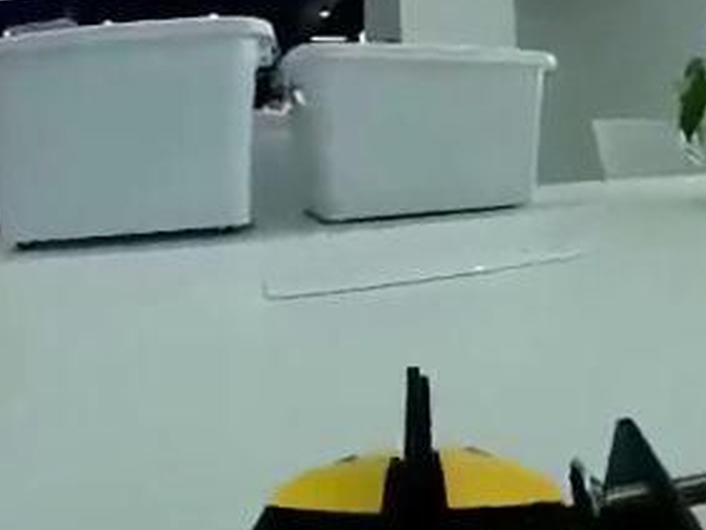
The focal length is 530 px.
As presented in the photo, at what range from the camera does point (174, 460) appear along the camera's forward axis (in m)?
0.192

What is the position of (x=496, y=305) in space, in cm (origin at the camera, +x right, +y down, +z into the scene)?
(9.9, 2.9, 35.9)

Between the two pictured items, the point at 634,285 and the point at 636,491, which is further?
the point at 634,285

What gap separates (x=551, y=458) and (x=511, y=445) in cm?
1.7

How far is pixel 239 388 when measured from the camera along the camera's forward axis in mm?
257

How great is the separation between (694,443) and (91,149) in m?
0.673

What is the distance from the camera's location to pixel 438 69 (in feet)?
2.210

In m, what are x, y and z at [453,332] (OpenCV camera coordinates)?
(0.060, 0.042, 0.315)

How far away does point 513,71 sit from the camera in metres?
0.696

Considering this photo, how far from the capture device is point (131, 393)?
0.249 metres

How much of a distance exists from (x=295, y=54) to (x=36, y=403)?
0.564 meters

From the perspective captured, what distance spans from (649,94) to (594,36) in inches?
25.93

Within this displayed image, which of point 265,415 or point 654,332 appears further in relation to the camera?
point 654,332

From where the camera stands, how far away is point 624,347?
0.863 ft

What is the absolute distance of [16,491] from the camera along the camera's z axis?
0.520ft

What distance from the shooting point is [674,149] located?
4.036 feet

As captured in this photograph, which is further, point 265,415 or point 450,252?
point 450,252
